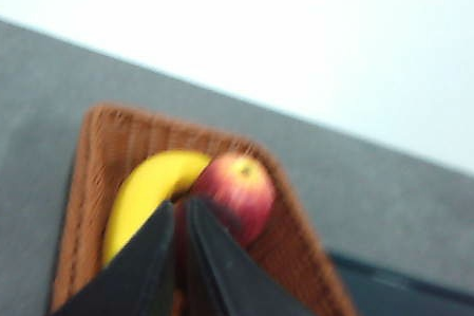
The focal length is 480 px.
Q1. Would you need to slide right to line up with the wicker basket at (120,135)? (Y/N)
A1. N

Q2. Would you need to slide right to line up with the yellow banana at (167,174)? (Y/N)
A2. N

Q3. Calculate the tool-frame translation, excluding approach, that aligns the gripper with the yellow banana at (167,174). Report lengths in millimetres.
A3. Left 14 mm; down 143 mm

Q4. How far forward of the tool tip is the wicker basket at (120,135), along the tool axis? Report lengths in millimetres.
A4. About 337 mm

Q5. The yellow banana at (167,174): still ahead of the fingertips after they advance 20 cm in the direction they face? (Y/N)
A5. Y

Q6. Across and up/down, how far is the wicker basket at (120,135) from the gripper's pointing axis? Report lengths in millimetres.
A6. Left 62 mm; down 134 mm

